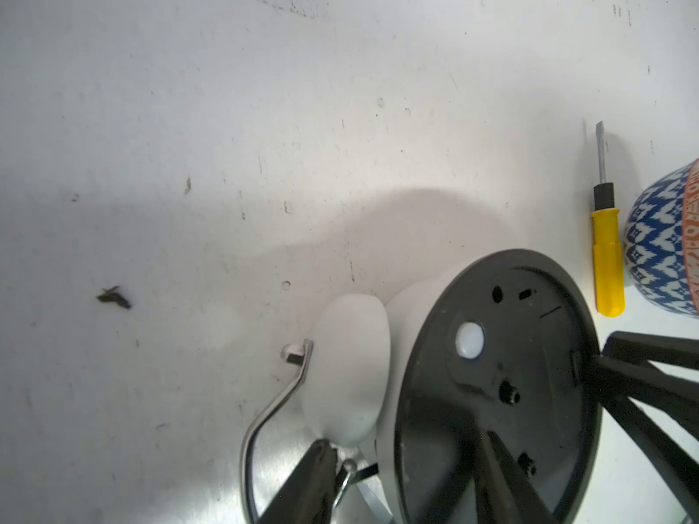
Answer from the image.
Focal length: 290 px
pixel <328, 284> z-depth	131 millimeters.
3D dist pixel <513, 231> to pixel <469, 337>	119 millimeters.
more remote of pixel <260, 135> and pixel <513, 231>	Pixel <513, 231>.
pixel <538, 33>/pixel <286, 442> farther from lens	Pixel <538, 33>.
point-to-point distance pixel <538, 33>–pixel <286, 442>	301 millimeters.
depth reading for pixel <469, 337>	102 millimeters.
